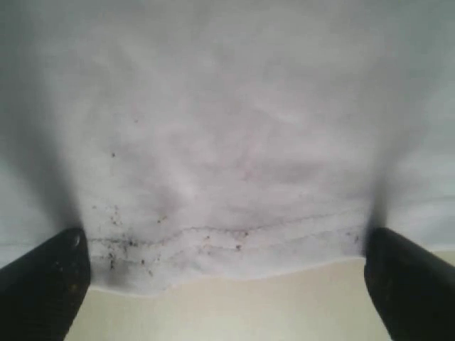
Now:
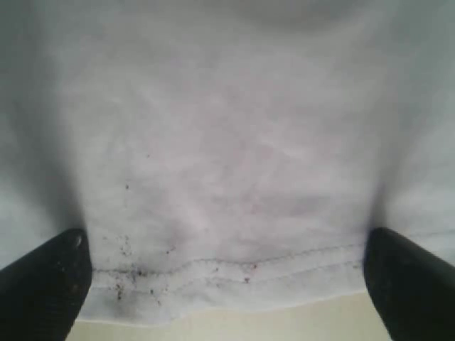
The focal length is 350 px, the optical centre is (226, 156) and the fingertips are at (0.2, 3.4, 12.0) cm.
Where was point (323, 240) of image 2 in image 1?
[317, 207]
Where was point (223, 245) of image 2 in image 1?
[214, 213]
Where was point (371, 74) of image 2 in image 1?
[370, 30]
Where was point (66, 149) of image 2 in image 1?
[49, 115]
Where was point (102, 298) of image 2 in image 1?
[96, 266]
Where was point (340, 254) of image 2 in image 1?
[334, 221]
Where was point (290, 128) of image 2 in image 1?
[285, 91]
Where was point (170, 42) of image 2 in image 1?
out of view
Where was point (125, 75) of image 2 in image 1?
[110, 34]
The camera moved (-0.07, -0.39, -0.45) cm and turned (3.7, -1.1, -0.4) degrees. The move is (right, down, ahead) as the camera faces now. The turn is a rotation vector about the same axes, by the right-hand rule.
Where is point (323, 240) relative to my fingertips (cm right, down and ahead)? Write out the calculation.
Match in image 1: (317, 207)
Lens distortion: small
Without the rotation = (317, 207) rotated by (-3.7, 1.1, 0.4) degrees = (325, 231)
Shift in y = 231 - 240 = -9 px, too small to triangulate
Estimated depth ≈ 12.5 cm
Right of the camera = (x - centre x) · depth / focal length = (323 - 226) · 12.5 / 350 = 3.5 cm
Down from the camera = (y - centre y) · depth / focal length = (240 - 156) · 12.5 / 350 = 3.0 cm
Offset = (right, down, depth) - fingertips = (3.5, 3.0, 12.5) - (0.2, 3.4, 12.0) = (3.3, -0.4, 0.5) cm
If I closed now, would that point be between the fingertips? maybe
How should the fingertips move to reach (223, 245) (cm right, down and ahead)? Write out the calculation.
Match in image 1: (214, 213)
Lens distortion: small
Without the rotation = (214, 213) rotated by (-3.7, 1.1, 0.4) degrees = (220, 236)
Shift in y = 236 - 245 = -9 px, too small to triangulate
Estimated depth ≈ 12.4 cm
Right of the camera = (x - centre x) · depth / focal length = (223 - 226) · 12.4 / 350 = -0.1 cm
Down from the camera = (y - centre y) · depth / focal length = (245 - 156) · 12.4 / 350 = 3.2 cm
Offset = (right, down, depth) - fingertips = (-0.1, 3.2, 12.4) - (0.2, 3.4, 12.0) = (-0.3, -0.2, 0.4) cm
If I closed now, would that point be between the fingertips? yes
